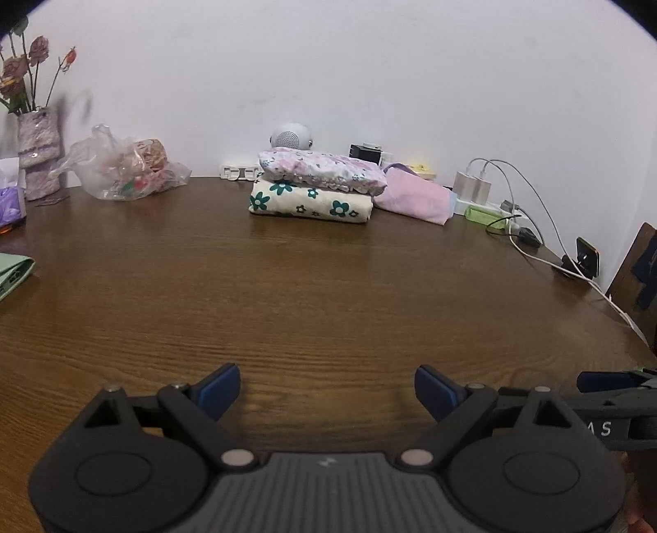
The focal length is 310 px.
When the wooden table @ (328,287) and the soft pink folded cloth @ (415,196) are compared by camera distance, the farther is the soft pink folded cloth.
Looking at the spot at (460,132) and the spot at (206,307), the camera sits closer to the spot at (206,307).
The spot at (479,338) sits 28.9 centimeters from the camera.
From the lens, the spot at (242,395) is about 20.2 centimeters away.
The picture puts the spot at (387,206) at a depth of 60.2 centimeters.
